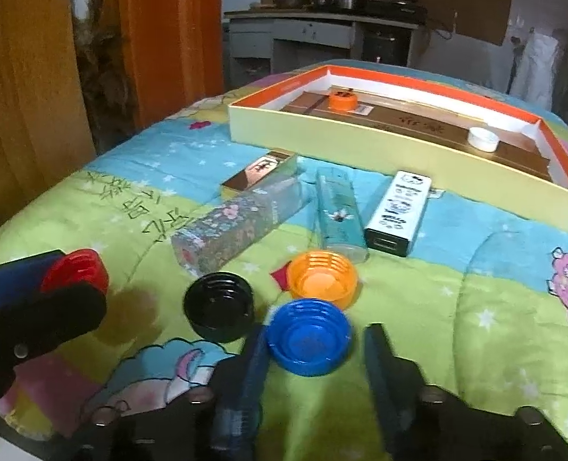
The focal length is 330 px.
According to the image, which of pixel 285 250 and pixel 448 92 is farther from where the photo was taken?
pixel 448 92

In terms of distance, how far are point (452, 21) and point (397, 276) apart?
2210 mm

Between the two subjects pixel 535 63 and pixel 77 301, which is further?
pixel 535 63

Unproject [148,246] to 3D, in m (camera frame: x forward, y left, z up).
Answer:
(0.173, 0.076, -0.008)

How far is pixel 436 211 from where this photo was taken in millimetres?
192

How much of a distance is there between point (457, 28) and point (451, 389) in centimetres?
225.3

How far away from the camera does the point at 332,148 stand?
237mm

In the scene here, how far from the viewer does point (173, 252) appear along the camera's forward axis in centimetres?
16.9

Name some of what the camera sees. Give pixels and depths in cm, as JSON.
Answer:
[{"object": "orange cap", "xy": [322, 279], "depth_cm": 14.3}, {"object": "black cap", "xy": [218, 305], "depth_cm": 13.3}, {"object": "blue cap", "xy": [308, 334], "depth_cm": 12.3}]

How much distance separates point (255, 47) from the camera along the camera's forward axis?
1.835 metres

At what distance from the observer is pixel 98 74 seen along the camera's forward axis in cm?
27.1

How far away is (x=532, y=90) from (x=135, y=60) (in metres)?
1.507

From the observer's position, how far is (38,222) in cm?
19.3

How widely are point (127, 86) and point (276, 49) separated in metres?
1.802

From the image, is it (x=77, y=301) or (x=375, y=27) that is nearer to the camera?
(x=77, y=301)

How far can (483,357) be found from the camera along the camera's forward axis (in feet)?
0.364

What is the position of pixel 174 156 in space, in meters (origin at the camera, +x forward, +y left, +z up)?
(0.256, 0.090, 0.060)

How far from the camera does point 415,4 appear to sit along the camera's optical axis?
4.342 feet
